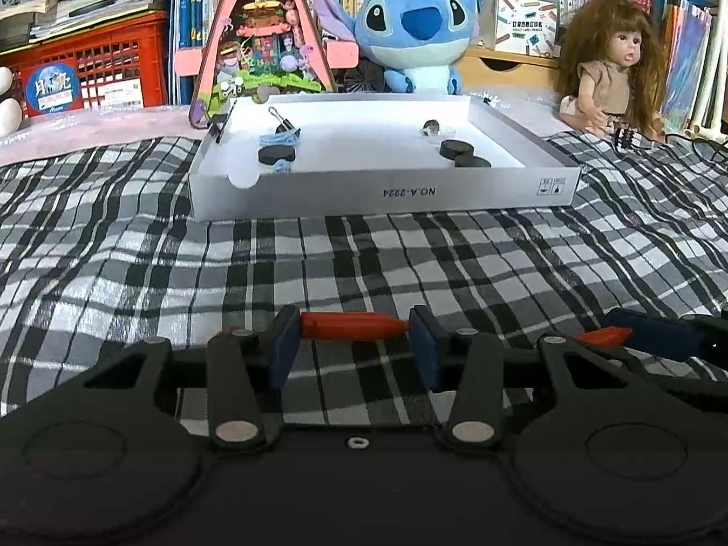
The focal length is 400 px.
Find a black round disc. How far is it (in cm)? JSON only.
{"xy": [271, 154], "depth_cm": 35.0}
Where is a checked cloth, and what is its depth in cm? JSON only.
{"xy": [70, 258], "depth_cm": 21.6}
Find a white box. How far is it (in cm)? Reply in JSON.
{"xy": [364, 156], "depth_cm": 37.1}
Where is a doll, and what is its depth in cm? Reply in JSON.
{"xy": [610, 63], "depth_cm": 50.1}
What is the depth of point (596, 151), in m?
0.409
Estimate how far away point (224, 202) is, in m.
0.257
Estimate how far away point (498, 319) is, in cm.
20.0
